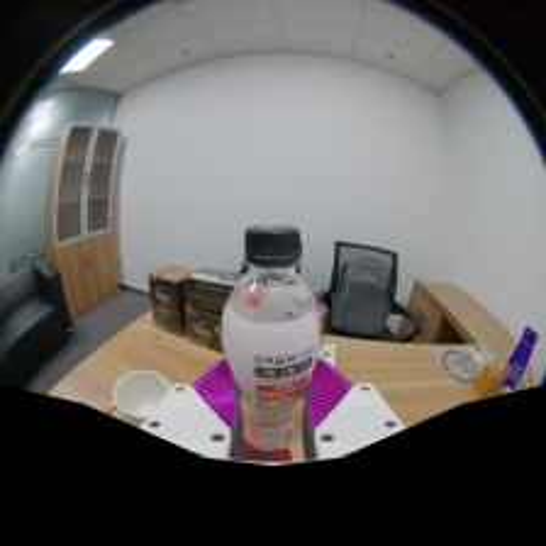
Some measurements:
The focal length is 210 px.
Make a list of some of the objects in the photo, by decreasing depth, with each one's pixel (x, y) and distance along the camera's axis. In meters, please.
- black office chair: [359, 298], 1.069 m
- brown cardboard box: [203, 327], 0.433 m
- brown cardboard box: [169, 283], 0.429 m
- white bowl: [137, 393], 0.234 m

